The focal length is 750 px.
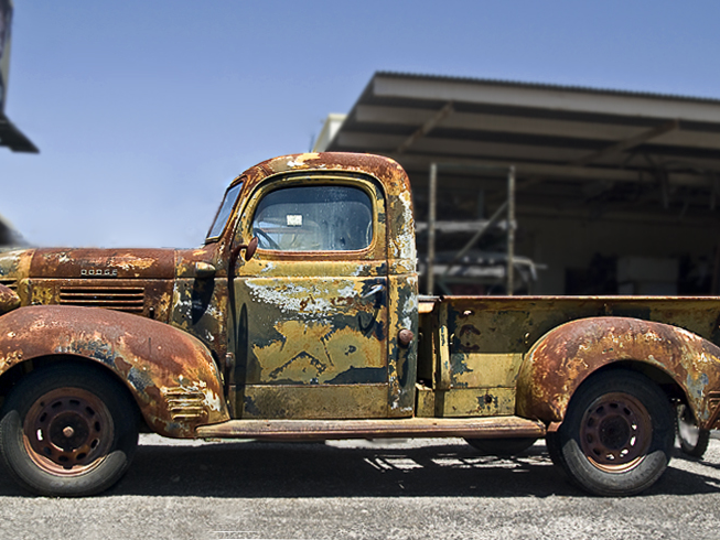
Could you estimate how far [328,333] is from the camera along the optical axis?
466 centimetres

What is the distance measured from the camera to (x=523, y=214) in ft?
60.1

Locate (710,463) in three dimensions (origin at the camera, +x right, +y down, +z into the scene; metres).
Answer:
(2.84, 1.57, 6.10)

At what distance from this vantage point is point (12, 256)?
478cm

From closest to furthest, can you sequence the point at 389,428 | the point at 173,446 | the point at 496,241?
the point at 389,428 → the point at 173,446 → the point at 496,241

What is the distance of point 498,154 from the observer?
13.8 metres

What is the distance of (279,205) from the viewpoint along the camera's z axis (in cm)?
485

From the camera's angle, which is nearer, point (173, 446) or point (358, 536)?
point (358, 536)

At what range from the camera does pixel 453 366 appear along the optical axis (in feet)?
15.9

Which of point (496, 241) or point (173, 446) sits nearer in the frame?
point (173, 446)

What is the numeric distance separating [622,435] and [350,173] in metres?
2.44

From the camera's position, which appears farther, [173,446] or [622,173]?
[622,173]

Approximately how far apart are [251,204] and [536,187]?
12.5 meters

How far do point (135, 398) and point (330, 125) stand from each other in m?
16.1

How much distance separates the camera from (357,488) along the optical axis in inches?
190

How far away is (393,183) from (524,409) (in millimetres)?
1685

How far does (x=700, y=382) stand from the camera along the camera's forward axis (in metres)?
4.79

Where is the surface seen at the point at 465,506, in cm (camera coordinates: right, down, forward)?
(63, 141, 446)

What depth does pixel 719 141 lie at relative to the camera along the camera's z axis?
1274cm

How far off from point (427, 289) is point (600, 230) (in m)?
9.58

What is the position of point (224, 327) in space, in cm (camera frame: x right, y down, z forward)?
(-85, 36, 463)

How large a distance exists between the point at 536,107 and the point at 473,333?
23.1ft

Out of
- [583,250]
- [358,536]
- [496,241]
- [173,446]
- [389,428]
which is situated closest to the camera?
[358,536]
